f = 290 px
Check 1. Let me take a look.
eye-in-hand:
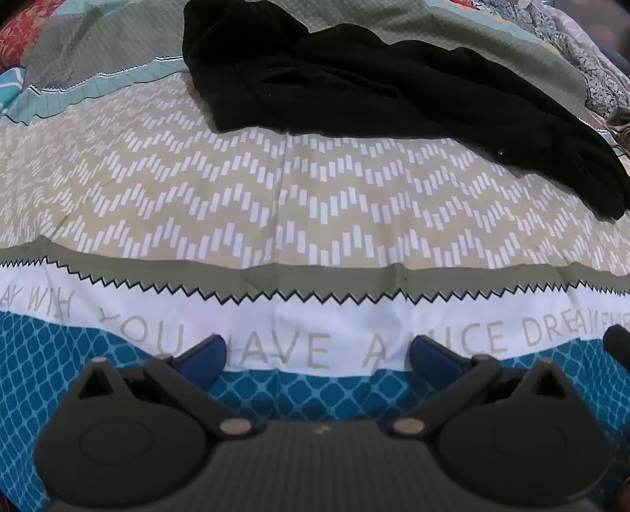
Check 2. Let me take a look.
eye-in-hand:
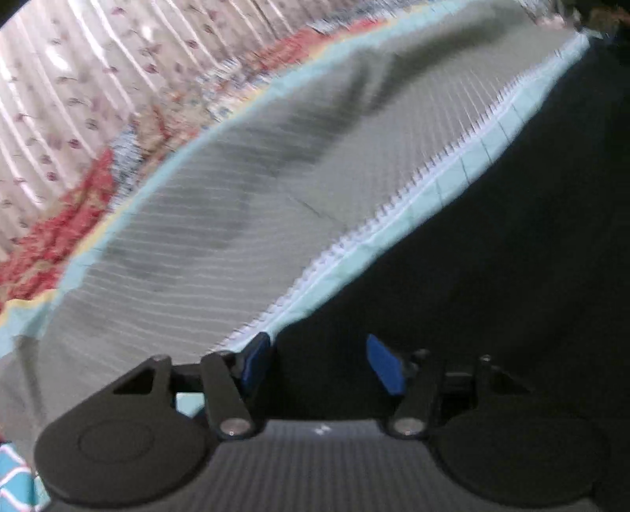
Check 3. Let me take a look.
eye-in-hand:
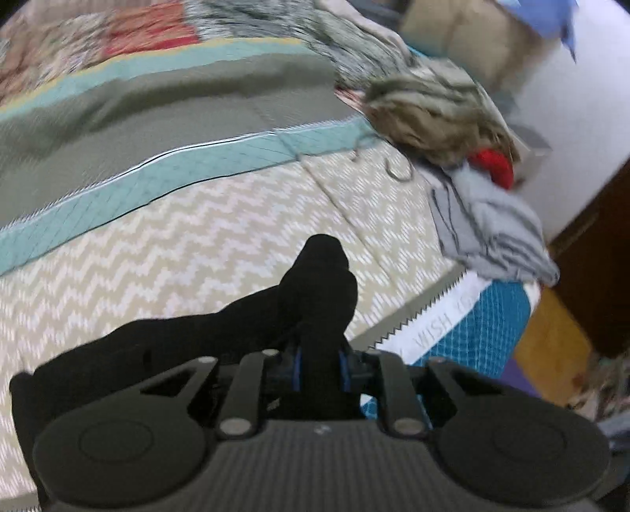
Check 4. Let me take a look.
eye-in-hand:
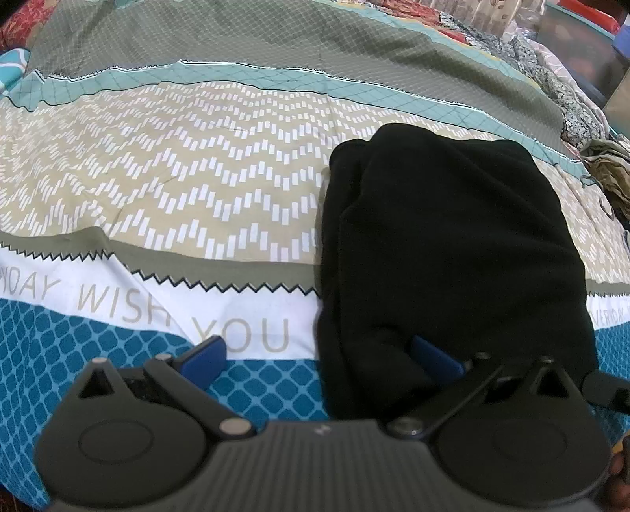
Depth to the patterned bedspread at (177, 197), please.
19.0 cm
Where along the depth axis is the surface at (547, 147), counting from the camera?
47.1 cm
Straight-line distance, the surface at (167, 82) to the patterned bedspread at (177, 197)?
25.3 cm
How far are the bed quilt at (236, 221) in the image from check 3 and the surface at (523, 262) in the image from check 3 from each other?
46.0 cm
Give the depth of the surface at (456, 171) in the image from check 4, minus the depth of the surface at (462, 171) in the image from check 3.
-30.9 cm
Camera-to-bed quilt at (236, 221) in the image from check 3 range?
35.4 cm
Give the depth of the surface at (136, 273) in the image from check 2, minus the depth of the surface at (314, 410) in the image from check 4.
20.1 cm
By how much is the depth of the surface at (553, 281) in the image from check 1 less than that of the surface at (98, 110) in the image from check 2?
49.4 cm
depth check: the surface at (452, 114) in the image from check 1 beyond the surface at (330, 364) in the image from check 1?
yes
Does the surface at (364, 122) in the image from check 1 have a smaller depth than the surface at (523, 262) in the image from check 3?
yes
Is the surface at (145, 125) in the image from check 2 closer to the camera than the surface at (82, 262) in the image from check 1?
no
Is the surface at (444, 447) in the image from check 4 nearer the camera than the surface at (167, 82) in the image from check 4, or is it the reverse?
the surface at (444, 447) in the image from check 4
